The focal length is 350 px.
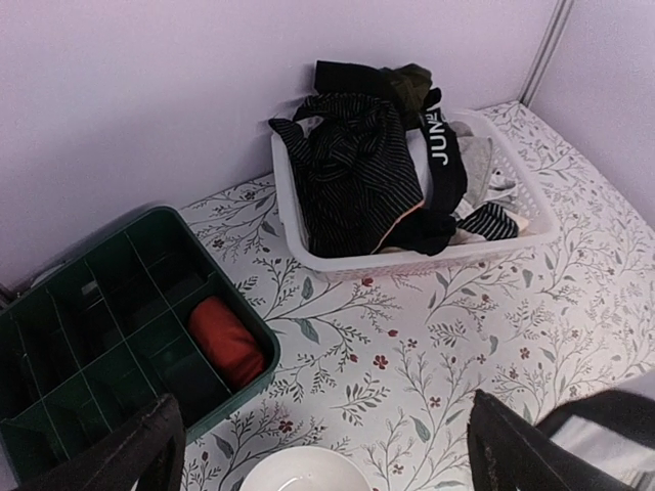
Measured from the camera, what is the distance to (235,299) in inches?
12.94

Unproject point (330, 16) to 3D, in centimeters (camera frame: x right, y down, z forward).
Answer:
(0.7, -27.6, 37.0)

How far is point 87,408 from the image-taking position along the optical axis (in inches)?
11.90

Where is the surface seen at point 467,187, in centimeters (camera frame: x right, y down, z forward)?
(16.8, -6.3, 38.6)

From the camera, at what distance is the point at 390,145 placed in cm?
35.7

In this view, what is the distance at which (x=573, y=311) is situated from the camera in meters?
0.426

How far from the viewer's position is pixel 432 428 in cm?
33.4

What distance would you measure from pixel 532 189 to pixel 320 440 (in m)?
0.409

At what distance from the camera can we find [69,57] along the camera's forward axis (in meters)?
0.242

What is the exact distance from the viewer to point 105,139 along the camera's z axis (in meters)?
0.333

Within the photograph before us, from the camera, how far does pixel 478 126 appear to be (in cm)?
50.7

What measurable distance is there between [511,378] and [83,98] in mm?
584

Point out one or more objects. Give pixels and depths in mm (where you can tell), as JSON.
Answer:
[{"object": "green divided tray", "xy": [102, 307]}, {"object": "red roll", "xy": [225, 343], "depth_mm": 327}, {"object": "white lattice basket", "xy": [409, 264]}]

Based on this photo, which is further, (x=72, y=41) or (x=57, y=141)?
(x=57, y=141)

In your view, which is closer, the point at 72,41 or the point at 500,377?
the point at 72,41

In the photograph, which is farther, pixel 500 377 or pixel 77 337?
pixel 500 377

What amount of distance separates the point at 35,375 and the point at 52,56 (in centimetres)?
32.1

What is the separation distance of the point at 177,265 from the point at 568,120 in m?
0.921
